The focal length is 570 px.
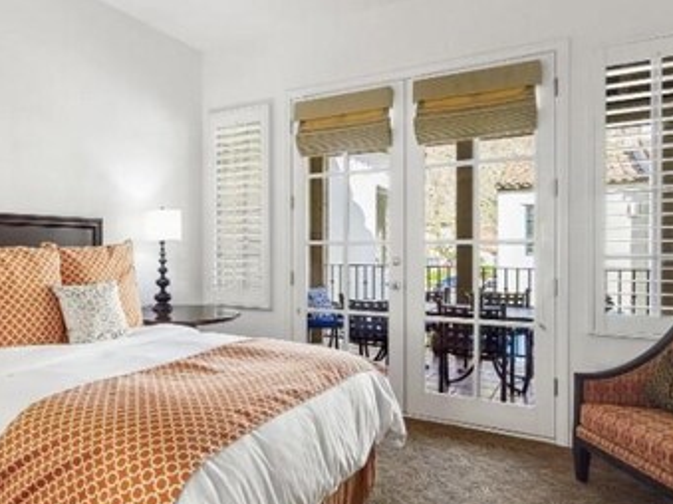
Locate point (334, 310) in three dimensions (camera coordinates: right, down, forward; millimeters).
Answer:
(-35, 426, 4223)

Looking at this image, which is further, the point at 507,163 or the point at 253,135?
the point at 253,135

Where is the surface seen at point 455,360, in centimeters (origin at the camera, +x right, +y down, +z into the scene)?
(76, 71, 393)

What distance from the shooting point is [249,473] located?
147cm

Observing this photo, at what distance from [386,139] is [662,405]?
2.16 meters

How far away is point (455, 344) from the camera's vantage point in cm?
388

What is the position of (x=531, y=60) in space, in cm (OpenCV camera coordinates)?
(112, -113, 360)

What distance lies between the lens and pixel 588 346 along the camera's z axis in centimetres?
350

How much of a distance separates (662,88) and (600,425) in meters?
1.78

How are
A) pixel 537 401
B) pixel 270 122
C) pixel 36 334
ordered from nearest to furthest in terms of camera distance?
pixel 36 334
pixel 537 401
pixel 270 122

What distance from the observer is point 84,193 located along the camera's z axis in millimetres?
3494

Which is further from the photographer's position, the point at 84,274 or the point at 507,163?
the point at 507,163

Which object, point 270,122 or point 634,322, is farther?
point 270,122

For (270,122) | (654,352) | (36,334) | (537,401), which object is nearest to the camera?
(36,334)

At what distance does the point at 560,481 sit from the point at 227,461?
2223 millimetres

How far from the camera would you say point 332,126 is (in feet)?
13.5

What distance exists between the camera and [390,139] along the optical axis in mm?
3977

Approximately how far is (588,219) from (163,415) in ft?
9.07

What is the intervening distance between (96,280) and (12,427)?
1384mm

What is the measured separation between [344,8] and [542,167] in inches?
66.8

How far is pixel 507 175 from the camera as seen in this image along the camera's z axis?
3.72m

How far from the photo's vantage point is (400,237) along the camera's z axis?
397 cm

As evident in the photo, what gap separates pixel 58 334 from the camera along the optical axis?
97.4 inches
